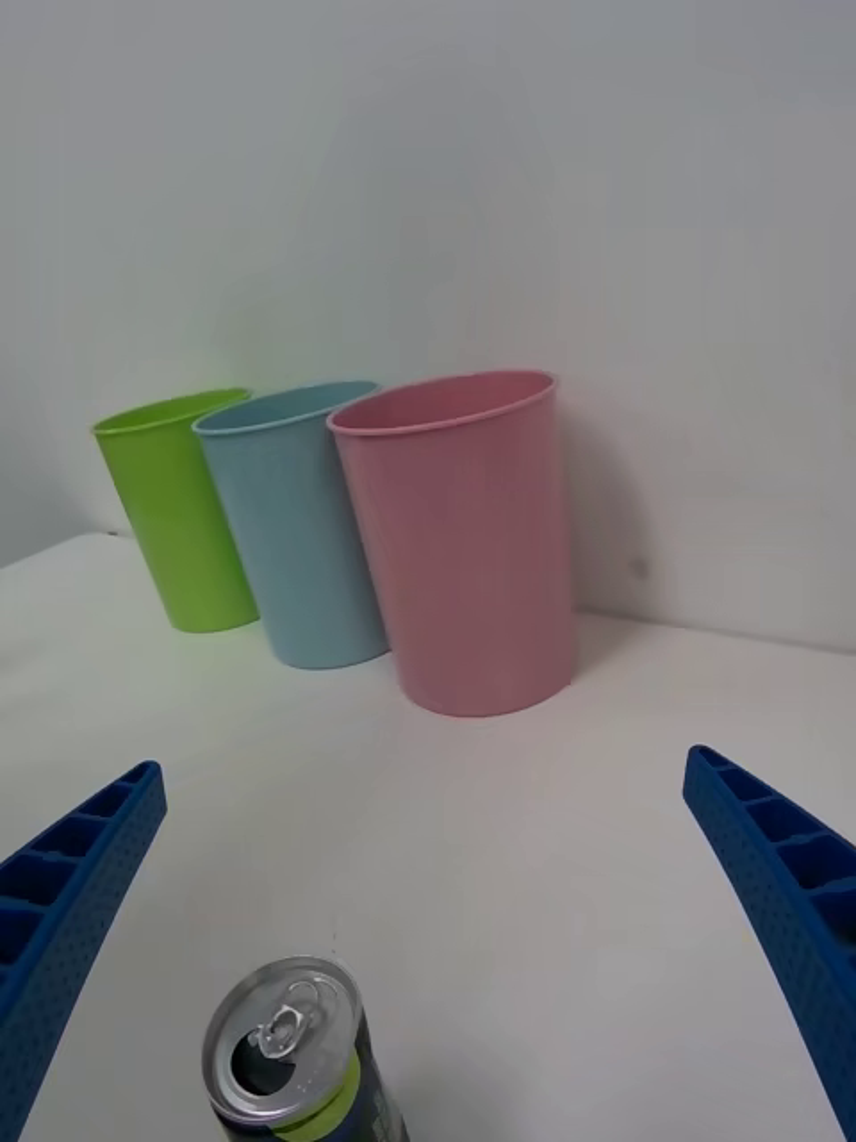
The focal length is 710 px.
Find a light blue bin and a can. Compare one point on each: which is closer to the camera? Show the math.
Light blue bin: pixel (284, 493), depth ≈ 54.9 cm
Can: pixel (295, 1048), depth ≈ 21.8 cm
Compare the depths: 21.8 < 54.9
Closer: can
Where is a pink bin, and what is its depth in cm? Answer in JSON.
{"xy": [462, 518], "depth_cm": 45.1}
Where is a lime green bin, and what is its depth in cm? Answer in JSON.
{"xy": [161, 477], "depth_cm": 66.0}
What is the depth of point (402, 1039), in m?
0.314
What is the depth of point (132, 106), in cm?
70.4
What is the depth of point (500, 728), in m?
0.503
